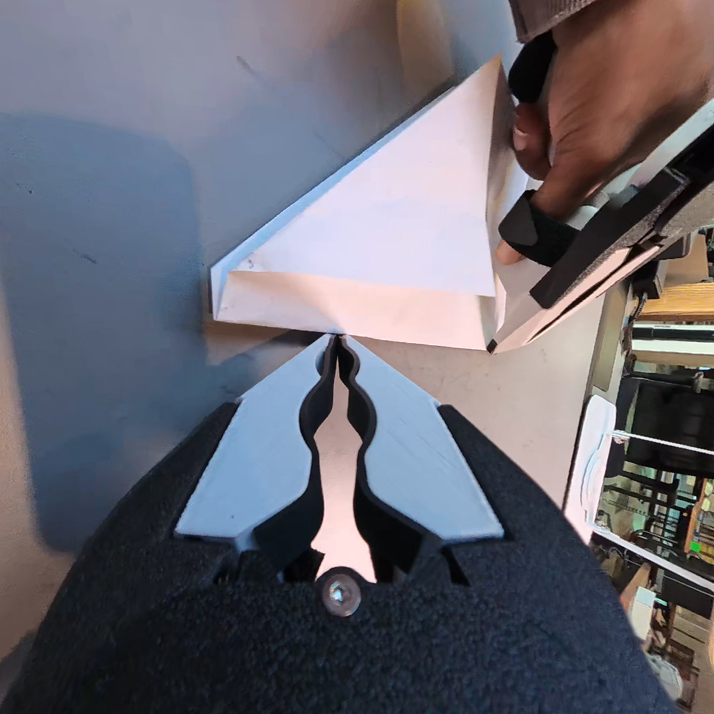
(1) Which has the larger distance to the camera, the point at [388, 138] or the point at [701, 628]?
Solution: I think the point at [701, 628].
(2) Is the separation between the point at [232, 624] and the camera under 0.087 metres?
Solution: yes
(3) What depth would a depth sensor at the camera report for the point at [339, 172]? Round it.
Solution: 0.15 metres, roughly.
